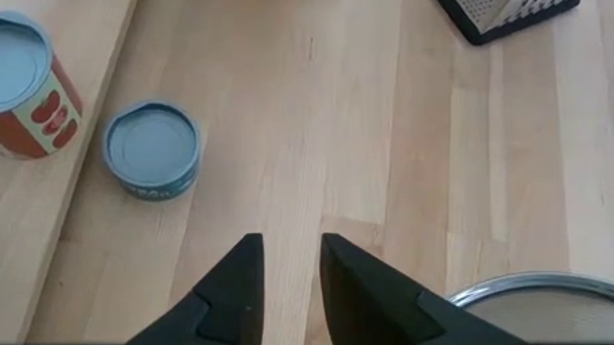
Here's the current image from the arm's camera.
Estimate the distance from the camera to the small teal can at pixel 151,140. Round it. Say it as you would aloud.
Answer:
Thirty centimetres.
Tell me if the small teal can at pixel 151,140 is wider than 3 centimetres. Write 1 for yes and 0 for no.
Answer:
1
